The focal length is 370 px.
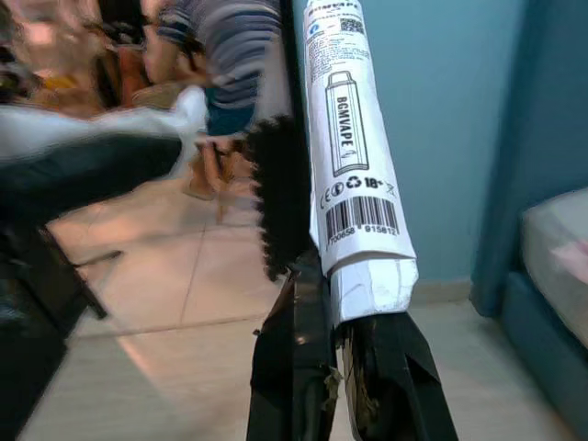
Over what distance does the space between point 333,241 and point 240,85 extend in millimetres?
1108

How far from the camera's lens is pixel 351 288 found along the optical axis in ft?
0.233

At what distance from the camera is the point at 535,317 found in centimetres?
79.6

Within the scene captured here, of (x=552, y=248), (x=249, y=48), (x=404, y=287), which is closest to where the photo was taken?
(x=404, y=287)

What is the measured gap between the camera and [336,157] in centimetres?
9.3

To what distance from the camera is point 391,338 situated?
0.065m

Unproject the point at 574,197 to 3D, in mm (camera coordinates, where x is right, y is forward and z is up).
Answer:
(563, 744, 35)

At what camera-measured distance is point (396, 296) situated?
2.78 inches

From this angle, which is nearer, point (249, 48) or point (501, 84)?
point (501, 84)

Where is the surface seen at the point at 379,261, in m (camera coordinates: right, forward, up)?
(0.017, 0.074, -0.009)

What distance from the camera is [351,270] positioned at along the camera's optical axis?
7.3 cm

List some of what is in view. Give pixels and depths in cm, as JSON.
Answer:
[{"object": "narrow white box", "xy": [355, 139], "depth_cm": 9.5}]

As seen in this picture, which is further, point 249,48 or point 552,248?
point 249,48

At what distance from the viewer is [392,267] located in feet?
0.243

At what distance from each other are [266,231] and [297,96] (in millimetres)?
424

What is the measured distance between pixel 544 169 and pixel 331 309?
87.0 cm

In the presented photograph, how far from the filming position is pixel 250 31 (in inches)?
42.12
